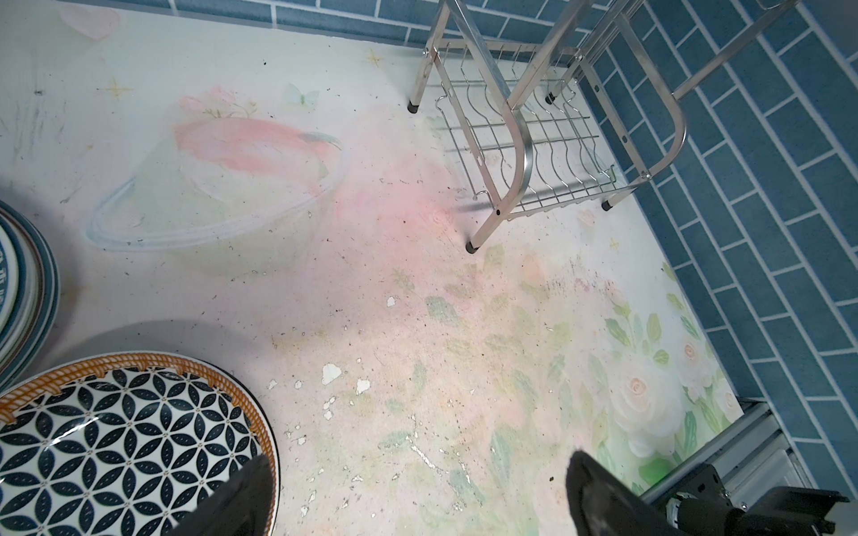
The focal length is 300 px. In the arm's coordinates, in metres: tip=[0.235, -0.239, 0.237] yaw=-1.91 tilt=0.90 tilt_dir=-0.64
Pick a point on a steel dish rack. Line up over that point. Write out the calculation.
Steel dish rack: pixel (516, 142)
Where the gripper would land: (337, 427)
Error right in the image ≈ 0.128 m
Error up in the image ≈ 0.240 m
Image right, in the arm's axes = (cos(yaw), sin(yaw)) = (cos(-1.91), sin(-1.91)) = (-0.333, -0.943)
Image up, in the arm's axes = (-sin(yaw), cos(yaw)) = (0.943, -0.333)
Move = error right · image right + error up · image up = 0.128 · (-0.333, -0.943) + 0.240 · (0.943, -0.333) = (0.184, -0.201) m
New position = tip + move = (0.235, -0.239) + (0.184, -0.201) = (0.419, -0.440) m
Distance to move = √(0.184² + (-0.201)²) = 0.273 m
Lined up before moving (within 0.02 m)? 0.273 ≥ 0.02, so no
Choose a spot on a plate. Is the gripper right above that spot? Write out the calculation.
Plate: pixel (126, 434)
Where the gripper would land: (337, 427)
Error right in the image ≈ -0.161 m
Error up in the image ≈ -0.002 m
Image right, in the arm's axes = (cos(yaw), sin(yaw)) = (cos(-1.91), sin(-1.91)) = (-0.333, -0.943)
Image up, in the arm's axes = (-sin(yaw), cos(yaw)) = (0.943, -0.333)
Move = error right · image right + error up · image up = -0.161 · (-0.333, -0.943) + (-0.002) · (0.943, -0.333) = (0.052, 0.152) m
New position = tip + move = (0.235, -0.239) + (0.052, 0.152) = (0.287, -0.087) m
Distance to move = √(0.052² + 0.152²) = 0.161 m
Lined up (within 0.02 m)? 0.161 ≥ 0.02, so no
